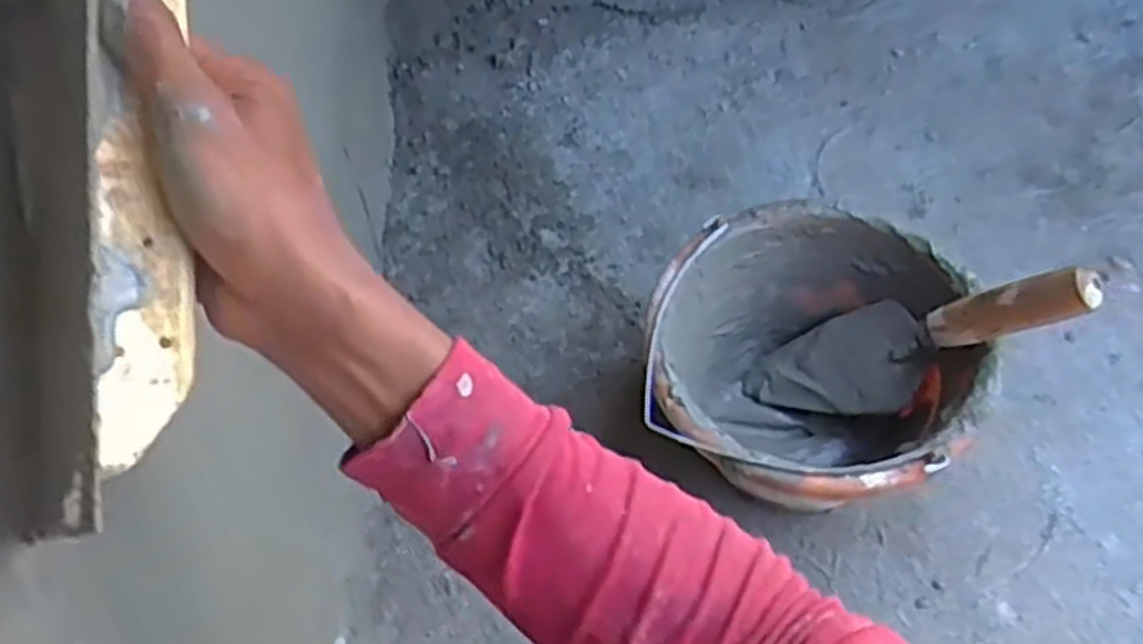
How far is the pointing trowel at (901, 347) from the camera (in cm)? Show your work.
Opposite edges: (748, 395), (1102, 279)
Actual span ≈ 29.3 cm
Apparent span = √((1102 − 748)² + (395 − 279)²) = 373 px
Focal length ≈ 960 px
Depth = focal length × actual span / apparent span = 960 × 29.3 / 373 = 75.4 cm
